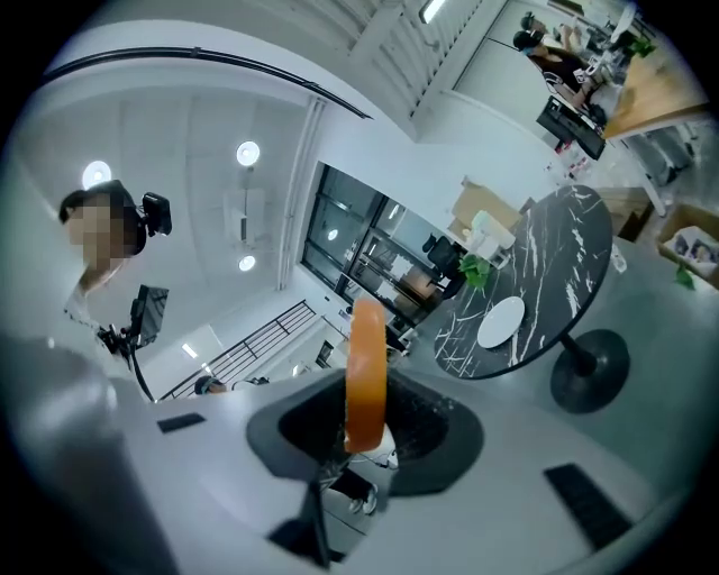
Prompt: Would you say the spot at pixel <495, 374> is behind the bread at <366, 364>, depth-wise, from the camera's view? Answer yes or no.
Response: Yes.

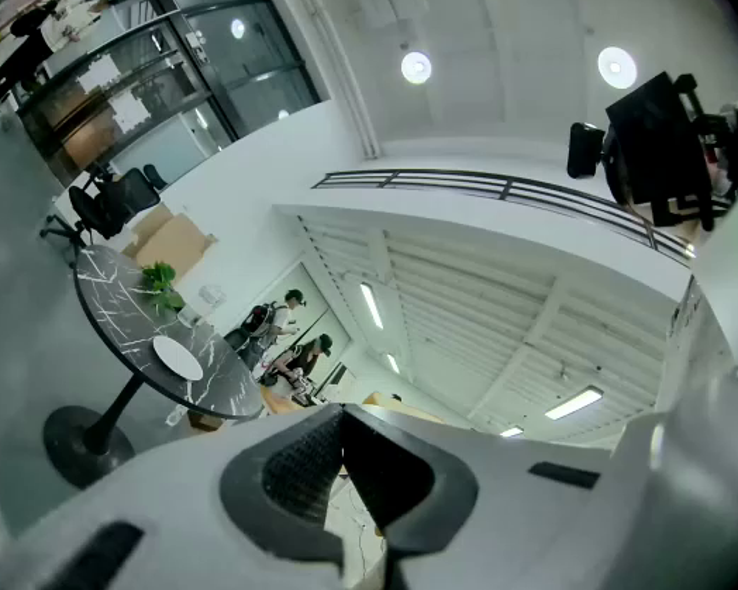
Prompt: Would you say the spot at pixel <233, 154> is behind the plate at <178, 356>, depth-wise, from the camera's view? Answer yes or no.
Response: Yes.

